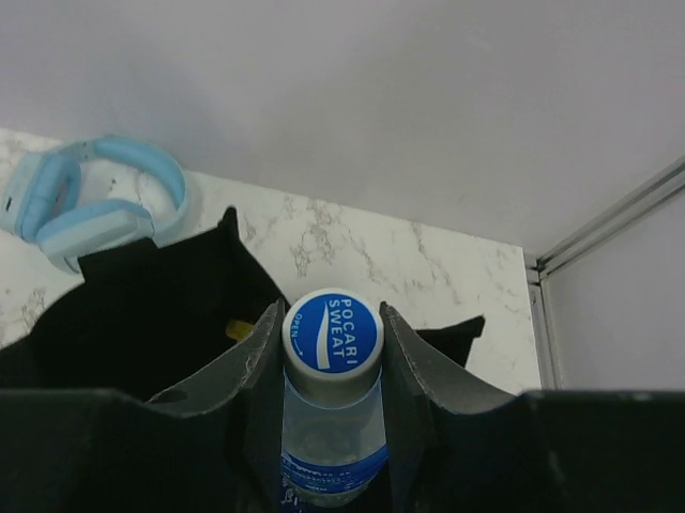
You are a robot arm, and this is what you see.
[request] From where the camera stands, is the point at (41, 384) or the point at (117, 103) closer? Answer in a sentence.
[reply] The point at (41, 384) is in front.
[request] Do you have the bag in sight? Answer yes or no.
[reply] Yes.
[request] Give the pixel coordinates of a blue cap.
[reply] (333, 329)
